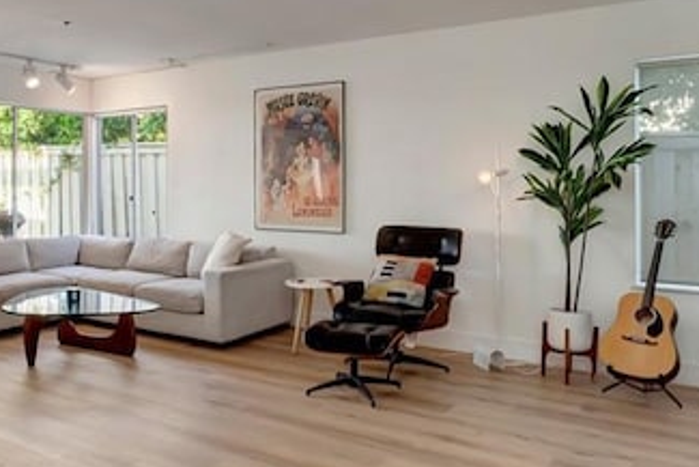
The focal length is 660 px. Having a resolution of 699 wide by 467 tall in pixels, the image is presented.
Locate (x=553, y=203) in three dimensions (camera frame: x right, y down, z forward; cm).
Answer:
(140, -21, 486)

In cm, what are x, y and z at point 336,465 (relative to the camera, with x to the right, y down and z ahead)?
(-7, 110, 318)

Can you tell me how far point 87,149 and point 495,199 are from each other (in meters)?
4.91

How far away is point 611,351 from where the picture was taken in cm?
454

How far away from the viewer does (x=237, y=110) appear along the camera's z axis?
6.57 meters

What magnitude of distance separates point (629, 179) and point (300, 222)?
2.75 metres

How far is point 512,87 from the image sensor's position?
5.29 meters

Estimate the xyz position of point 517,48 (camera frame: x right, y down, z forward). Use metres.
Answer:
(1.25, -1.42, 5.25)

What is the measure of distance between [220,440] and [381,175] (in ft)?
9.98

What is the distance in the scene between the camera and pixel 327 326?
4296 millimetres

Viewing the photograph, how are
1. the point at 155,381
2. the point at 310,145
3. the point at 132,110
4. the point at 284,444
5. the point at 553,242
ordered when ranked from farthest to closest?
1. the point at 132,110
2. the point at 310,145
3. the point at 553,242
4. the point at 155,381
5. the point at 284,444

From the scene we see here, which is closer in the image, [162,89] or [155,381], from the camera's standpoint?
[155,381]

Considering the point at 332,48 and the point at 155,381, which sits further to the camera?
the point at 332,48

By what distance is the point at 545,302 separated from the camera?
526cm

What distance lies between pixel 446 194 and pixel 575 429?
2.27 metres

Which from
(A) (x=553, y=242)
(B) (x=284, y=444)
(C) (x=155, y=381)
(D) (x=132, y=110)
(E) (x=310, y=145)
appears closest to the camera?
(B) (x=284, y=444)

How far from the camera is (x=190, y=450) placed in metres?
3.26

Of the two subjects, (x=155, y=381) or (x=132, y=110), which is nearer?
(x=155, y=381)

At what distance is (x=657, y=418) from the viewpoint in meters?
4.07

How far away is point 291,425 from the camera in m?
3.70

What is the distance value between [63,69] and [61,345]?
3.16 metres

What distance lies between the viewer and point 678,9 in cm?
475

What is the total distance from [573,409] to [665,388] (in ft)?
2.37
